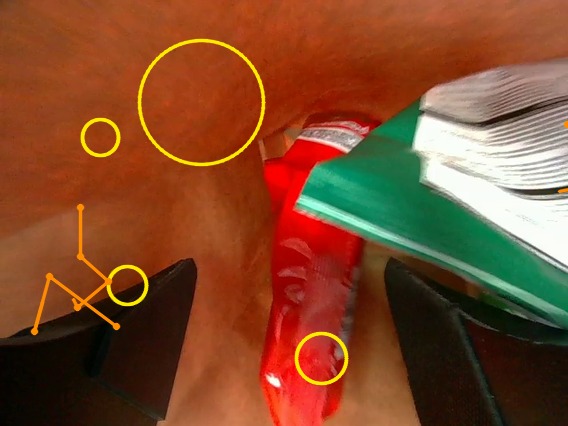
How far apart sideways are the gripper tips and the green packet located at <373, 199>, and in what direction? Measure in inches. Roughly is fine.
1 inch to the right
